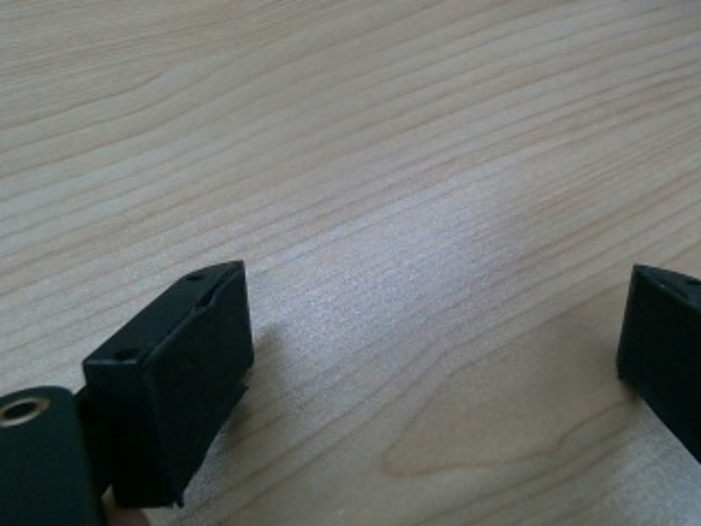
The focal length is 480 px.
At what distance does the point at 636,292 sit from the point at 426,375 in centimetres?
4.5

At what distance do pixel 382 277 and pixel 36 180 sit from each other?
9.8 cm

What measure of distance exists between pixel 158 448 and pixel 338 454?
1.59 inches

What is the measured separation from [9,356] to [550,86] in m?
0.157

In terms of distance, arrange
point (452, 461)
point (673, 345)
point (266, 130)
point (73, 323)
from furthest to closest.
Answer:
point (266, 130), point (73, 323), point (452, 461), point (673, 345)

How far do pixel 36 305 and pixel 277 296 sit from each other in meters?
0.056

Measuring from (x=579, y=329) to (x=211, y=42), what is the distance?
5.52 inches

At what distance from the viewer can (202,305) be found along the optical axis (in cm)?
7.8

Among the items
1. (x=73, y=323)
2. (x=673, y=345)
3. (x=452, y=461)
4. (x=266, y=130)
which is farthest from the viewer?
(x=266, y=130)

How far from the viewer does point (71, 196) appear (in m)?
0.131

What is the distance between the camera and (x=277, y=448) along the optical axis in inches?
3.83

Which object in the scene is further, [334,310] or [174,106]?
[174,106]

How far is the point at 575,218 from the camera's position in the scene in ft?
0.384

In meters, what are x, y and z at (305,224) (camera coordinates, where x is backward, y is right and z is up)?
(-0.122, -0.011, 0.010)

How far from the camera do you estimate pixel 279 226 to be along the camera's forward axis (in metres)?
0.122

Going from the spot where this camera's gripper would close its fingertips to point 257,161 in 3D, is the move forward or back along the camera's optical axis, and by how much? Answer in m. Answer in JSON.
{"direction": "forward", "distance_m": 0.020}

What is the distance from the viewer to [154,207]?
0.419ft

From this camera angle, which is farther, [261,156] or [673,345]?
[261,156]

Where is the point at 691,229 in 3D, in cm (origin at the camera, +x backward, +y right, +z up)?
(-11.3, 8.6, 0.9)

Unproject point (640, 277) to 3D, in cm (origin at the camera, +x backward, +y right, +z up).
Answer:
(-7.8, 5.0, -0.2)

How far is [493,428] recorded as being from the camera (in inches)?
3.76

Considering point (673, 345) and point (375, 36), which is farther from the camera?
point (375, 36)

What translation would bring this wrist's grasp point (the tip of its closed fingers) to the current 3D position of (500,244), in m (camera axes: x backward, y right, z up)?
(-0.003, 0.018, 0.012)

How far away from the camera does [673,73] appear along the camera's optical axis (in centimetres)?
13.8

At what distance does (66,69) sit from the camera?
6.10 inches

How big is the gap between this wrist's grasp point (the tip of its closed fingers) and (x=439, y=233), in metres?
0.016

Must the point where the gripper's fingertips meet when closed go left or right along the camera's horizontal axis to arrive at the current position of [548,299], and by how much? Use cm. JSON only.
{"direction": "right", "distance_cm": 2.7}
